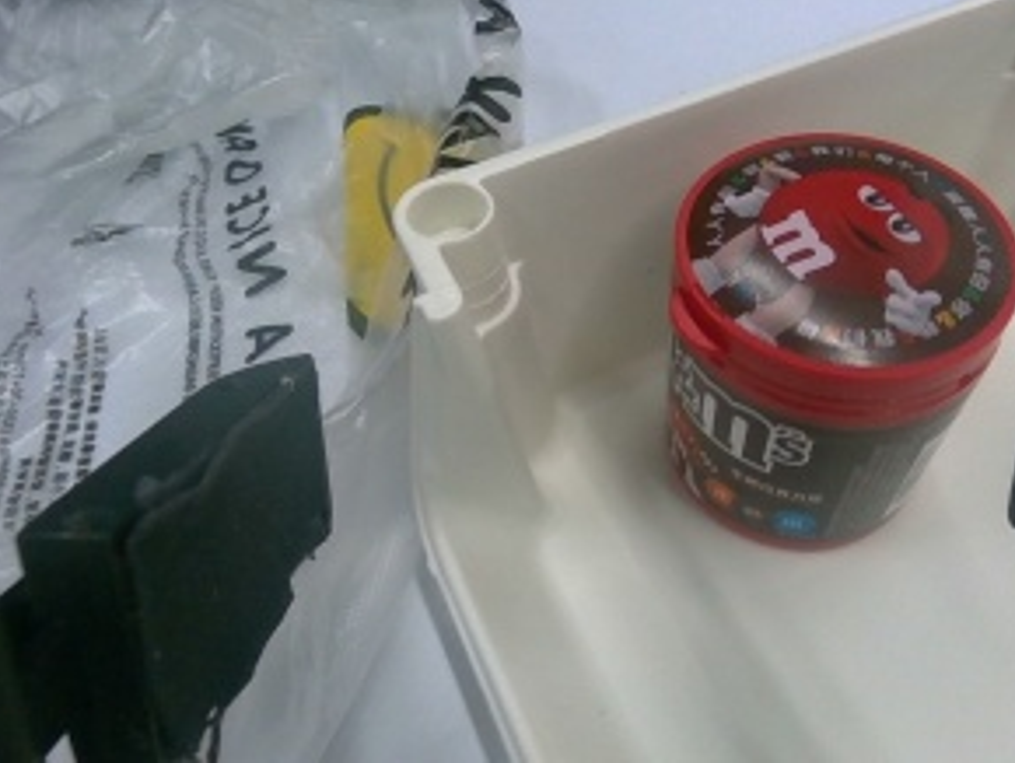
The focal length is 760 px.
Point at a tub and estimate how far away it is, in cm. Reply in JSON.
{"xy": [834, 344], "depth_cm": 12.9}
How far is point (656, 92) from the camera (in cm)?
30.1
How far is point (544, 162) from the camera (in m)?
0.15
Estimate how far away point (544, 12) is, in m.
0.34
